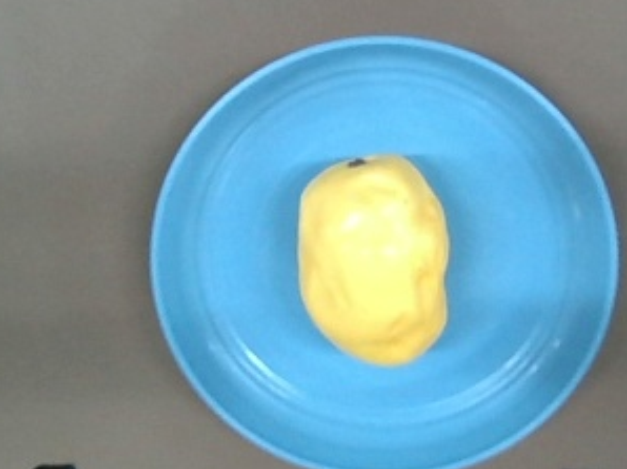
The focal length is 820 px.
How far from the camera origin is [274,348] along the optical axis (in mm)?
377

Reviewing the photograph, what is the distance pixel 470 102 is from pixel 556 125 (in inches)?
1.49

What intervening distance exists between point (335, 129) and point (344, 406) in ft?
0.421

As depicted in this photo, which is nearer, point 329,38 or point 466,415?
point 329,38

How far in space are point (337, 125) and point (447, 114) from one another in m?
0.047

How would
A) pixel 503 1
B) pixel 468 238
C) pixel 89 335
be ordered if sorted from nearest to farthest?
pixel 503 1
pixel 468 238
pixel 89 335

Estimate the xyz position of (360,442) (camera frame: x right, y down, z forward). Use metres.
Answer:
(0.022, 0.096, 0.380)

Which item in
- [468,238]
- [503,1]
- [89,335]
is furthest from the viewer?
[89,335]

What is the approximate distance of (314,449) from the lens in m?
0.381

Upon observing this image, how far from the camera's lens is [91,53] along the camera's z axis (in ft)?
1.166

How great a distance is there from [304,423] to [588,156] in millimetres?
175

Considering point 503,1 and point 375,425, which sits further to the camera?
point 375,425

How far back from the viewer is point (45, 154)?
1.213 feet

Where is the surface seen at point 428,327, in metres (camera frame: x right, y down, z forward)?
(0.047, 0.038, 0.334)

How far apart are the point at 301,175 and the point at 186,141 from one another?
0.169 ft

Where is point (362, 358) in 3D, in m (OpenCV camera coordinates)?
(0.021, 0.052, 0.347)

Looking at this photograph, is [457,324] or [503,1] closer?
[503,1]

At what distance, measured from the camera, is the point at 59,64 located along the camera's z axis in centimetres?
35.8

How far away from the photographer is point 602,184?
0.338 metres

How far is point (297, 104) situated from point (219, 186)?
50 mm

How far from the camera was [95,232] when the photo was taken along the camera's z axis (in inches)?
14.87

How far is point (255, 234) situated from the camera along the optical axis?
36.6cm

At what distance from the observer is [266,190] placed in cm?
36.1
